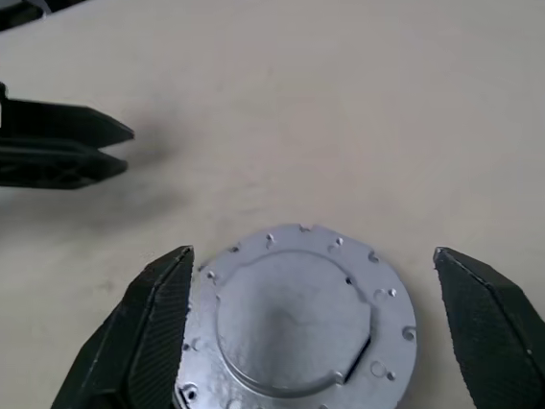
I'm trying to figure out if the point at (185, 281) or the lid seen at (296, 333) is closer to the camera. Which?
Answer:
The point at (185, 281)
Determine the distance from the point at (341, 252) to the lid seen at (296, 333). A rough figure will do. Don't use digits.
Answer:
Four centimetres
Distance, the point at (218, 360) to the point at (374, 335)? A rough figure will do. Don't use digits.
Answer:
Five centimetres
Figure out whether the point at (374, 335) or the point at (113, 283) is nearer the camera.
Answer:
The point at (374, 335)
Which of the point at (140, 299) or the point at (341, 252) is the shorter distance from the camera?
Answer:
The point at (140, 299)
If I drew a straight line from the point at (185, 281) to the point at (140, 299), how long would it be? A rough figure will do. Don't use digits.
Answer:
Two centimetres
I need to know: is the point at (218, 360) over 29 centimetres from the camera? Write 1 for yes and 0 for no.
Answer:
0
